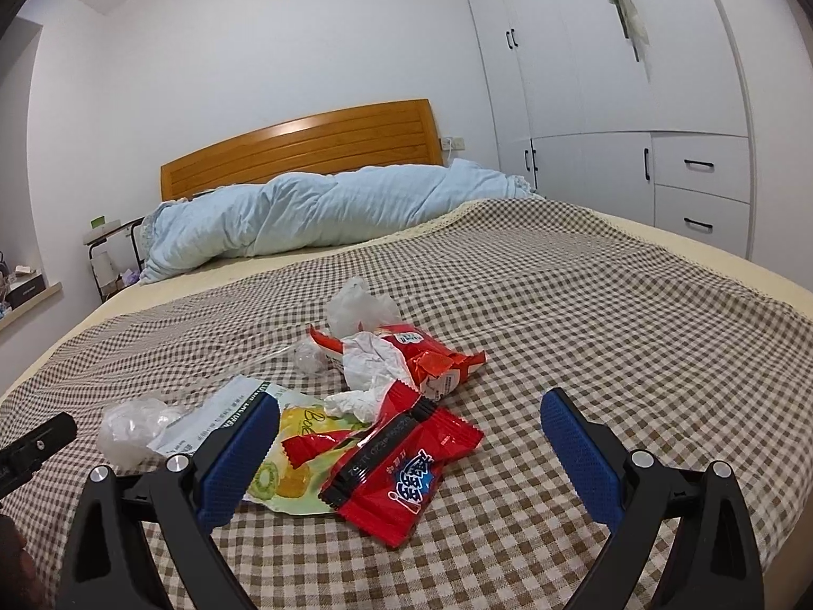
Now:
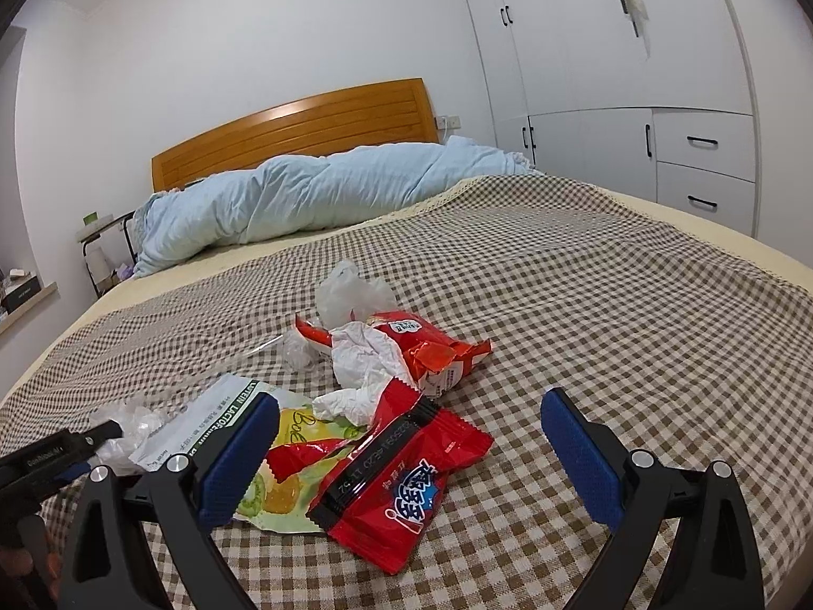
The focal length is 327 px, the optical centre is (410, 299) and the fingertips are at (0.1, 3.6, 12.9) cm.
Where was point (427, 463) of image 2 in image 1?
[425, 453]
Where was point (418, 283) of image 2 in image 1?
[420, 300]
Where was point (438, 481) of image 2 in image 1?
[435, 469]
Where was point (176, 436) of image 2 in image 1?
[193, 429]
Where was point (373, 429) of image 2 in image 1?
[377, 424]
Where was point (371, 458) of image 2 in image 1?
[376, 447]
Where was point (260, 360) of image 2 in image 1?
[273, 366]
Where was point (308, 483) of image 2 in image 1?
[318, 471]
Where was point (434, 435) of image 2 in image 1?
[431, 430]
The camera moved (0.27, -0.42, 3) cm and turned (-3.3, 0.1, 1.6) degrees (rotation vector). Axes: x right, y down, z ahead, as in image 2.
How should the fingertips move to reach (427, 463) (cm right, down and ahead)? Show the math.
Match in image 1: (425, 453)
Lens distortion: small
With the camera's turn undone = (425, 453) rotated by (3.3, -0.1, -1.6) degrees = (428, 430)
Disparity in y = 430 - 463 = -33 px
Pixels from centre = 430 - 299 = 131 px
Depth = (focal length * move down - pixels from centre * move ahead) / disparity = (327 * (-0.42) - 131 * 3) / (-33) = (-137.34 - 393) / (-33) = -530.34 / (-33) = 16.1 cm
Right of the camera ≈ 0.9 cm
Down from the camera ≈ 8.8 cm
From the fingertips = (right, down, depth) - fingertips = (0.9, 8.8, 16.1) - (0.1, 3.6, 12.9) = (0.8, 5.2, 3.2) cm
Would closing now pinch that exact spot? no
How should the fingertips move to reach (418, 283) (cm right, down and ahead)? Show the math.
Match in image 1: (420, 300)
Lens distortion: small
With the camera's turn undone = (420, 300) rotated by (3.3, -0.1, -1.6) degrees = (419, 281)
Disparity in y = 281 - 283 = -2 px, too small to triangulate
Depth ≈ 38.0 cm
Right of the camera = (x - centre x) * depth / focal length = (418 - 410) * 38.0 / 327 = 0.9 cm
Down from the camera = (y - centre y) * depth / focal length = (283 - 299) * 38.0 / 327 = -1.9 cm
From the fingertips = (right, down, depth) - fingertips = (0.9, -1.9, 38.0) - (0.1, 3.6, 12.9) = (0.8, -5.5, 25.1) cm
Would closing now pinch that exact spot? no
